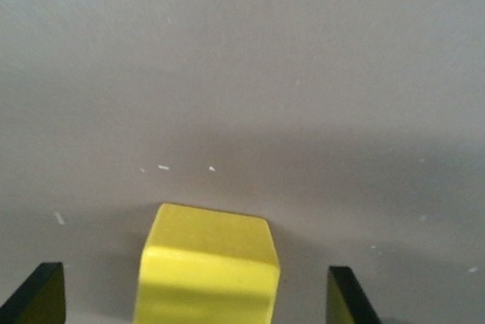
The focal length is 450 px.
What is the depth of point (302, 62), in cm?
19.4
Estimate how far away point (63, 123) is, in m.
0.198
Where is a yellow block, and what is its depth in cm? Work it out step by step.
Location: (209, 262)
Opposite edges: (138, 286), (273, 307)
Span in pixels = sqrt((273 - 138)^2 + (307 - 286)^2) = 137 px
Real span ≈ 4.8 cm
Depth = focal length * real span / span in pixels = 450 * 4.8 / 137 = 15.8 cm
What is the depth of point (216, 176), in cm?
20.2
